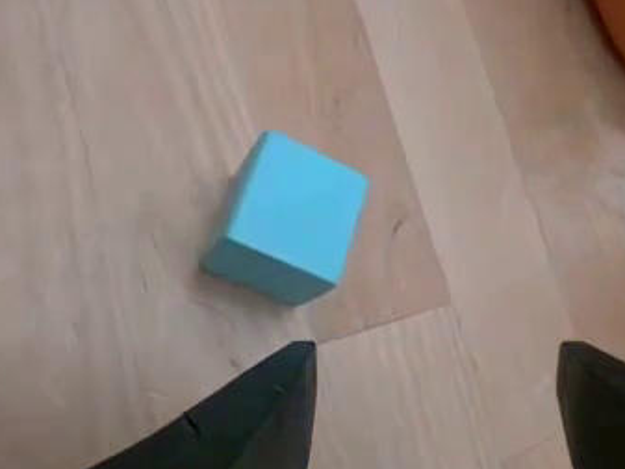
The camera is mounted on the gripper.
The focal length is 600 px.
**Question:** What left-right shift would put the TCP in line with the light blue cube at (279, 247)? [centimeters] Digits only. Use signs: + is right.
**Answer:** -3

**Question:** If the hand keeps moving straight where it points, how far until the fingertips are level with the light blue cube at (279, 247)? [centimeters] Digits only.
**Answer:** 3

